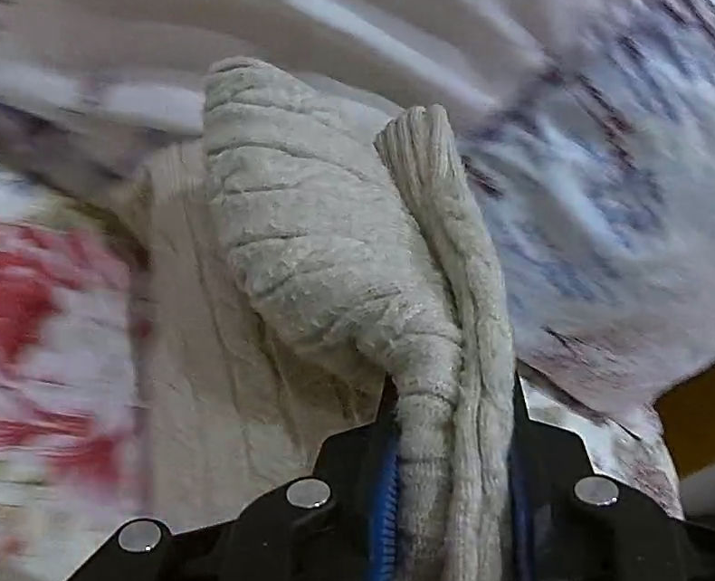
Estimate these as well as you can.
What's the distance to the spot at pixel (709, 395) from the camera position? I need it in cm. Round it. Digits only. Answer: 153
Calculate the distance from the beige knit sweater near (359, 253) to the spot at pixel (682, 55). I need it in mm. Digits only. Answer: 267
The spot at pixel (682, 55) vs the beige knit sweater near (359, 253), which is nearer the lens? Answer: beige knit sweater near (359, 253)
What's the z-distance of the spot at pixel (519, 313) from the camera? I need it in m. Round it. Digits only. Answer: 0.37
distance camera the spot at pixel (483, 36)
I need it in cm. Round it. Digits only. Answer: 22
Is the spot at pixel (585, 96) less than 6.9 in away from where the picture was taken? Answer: no
